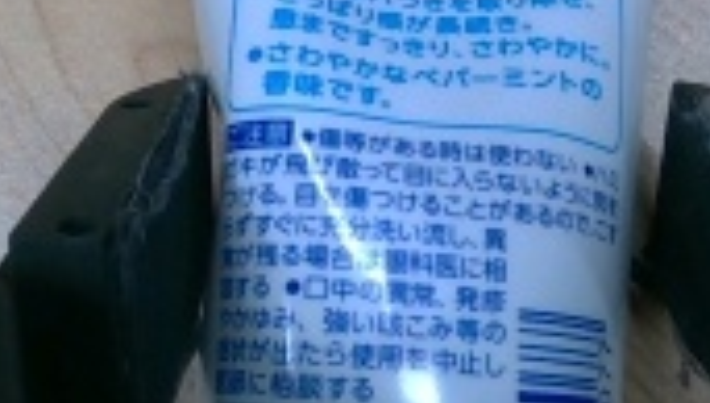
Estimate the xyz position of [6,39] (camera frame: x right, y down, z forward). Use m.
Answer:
(-0.045, -0.021, 0.115)

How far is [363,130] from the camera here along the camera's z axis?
3.39 inches

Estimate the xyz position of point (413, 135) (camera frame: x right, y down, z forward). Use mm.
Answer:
(6, -6, 86)

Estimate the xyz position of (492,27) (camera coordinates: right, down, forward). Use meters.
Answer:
(0.014, -0.018, 0.092)

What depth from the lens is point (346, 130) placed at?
8.6 centimetres

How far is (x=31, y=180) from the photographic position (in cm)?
11.4

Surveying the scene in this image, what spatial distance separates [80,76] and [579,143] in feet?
0.208

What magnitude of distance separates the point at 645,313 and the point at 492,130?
31 millimetres

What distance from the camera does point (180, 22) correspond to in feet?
0.375

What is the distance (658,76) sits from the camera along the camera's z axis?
11.1cm

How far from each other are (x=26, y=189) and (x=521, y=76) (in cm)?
6.3

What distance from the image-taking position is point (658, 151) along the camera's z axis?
0.107 meters

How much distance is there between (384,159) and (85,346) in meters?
0.032

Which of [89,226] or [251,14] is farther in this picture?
[251,14]

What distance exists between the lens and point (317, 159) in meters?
0.085

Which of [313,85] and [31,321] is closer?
[31,321]

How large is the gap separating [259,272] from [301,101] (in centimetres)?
1.9

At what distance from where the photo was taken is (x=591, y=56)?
0.298ft

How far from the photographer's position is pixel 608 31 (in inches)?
3.54
